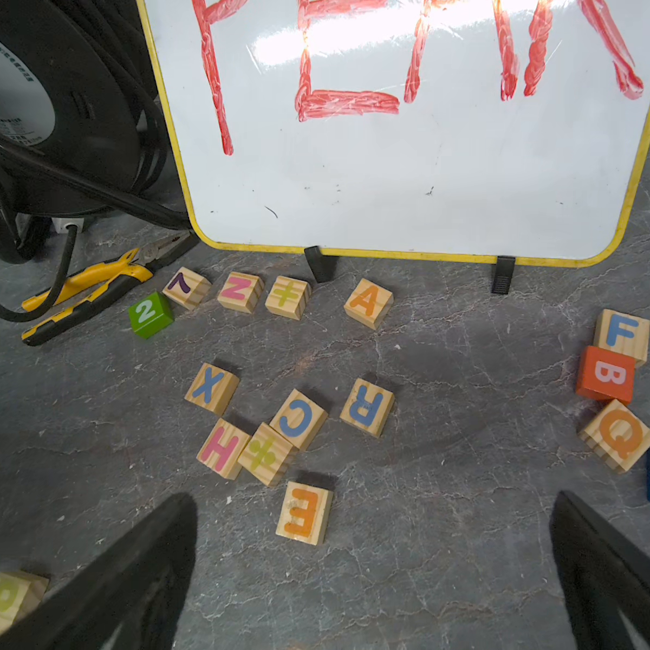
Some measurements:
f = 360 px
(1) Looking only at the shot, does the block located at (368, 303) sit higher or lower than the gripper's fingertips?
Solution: In the shot, the block located at (368, 303) appears higher than the gripper's fingertips.
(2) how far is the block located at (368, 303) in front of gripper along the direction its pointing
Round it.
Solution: Around 8 inches to go.
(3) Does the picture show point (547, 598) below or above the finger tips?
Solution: Point (547, 598) appears below the finger tips in the picture.
